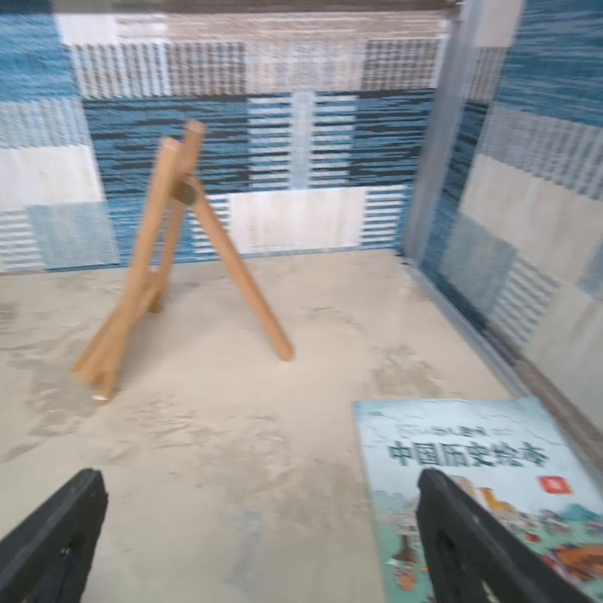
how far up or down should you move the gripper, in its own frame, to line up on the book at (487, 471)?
down 18.3cm
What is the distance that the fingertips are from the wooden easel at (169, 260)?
39.0cm
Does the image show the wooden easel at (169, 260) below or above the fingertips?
above
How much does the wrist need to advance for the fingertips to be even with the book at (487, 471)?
15.1cm
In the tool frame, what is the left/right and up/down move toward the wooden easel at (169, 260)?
left 12.4cm / down 7.2cm
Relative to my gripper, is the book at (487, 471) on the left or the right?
right
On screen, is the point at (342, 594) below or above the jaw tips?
below
